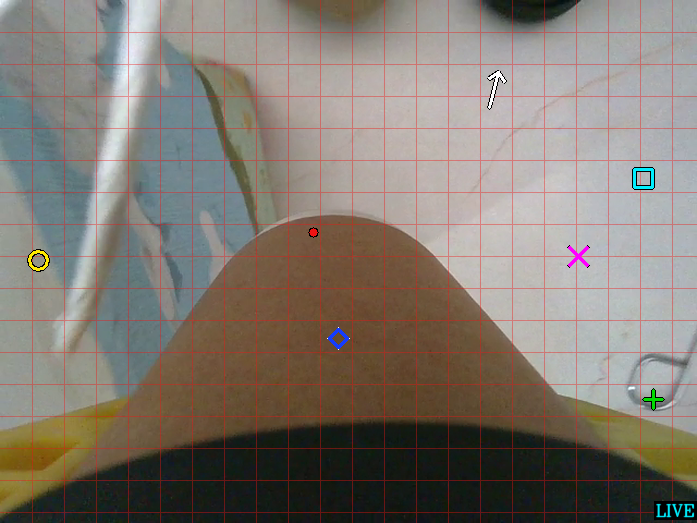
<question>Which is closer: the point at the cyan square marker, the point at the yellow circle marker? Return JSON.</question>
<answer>{"result": "point at the cyan square marker"}</answer>
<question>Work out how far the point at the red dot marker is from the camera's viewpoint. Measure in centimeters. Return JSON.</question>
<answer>{"result_cm": 10.7}</answer>
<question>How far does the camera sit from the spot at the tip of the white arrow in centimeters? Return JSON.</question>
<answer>{"result_cm": 32.7}</answer>
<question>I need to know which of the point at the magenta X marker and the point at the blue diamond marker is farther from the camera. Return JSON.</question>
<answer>{"result": "point at the magenta X marker"}</answer>
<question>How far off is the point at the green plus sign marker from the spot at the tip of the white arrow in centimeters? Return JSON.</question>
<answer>{"result_cm": 29.8}</answer>
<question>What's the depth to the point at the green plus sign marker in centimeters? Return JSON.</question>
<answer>{"result_cm": 35.5}</answer>
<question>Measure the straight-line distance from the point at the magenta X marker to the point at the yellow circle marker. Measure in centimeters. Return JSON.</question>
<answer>{"result_cm": 46.9}</answer>
